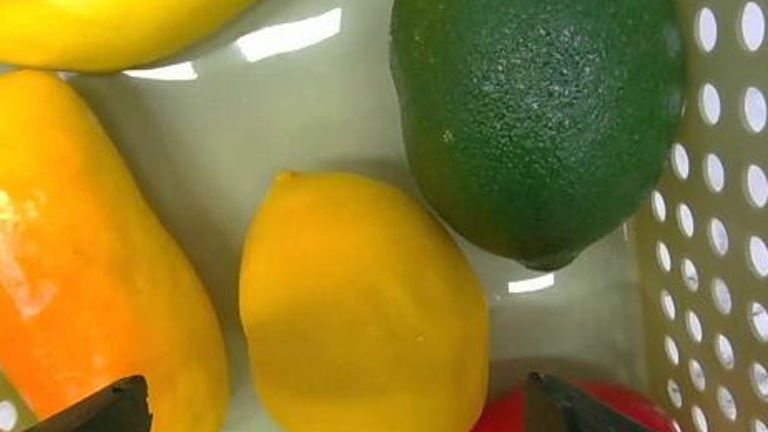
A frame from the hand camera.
In the image, the sideways direction away from the banana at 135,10 for the gripper is right.
In this photo, the way the dark green fruit at 537,40 must go, left or right, to reach the banana is left.
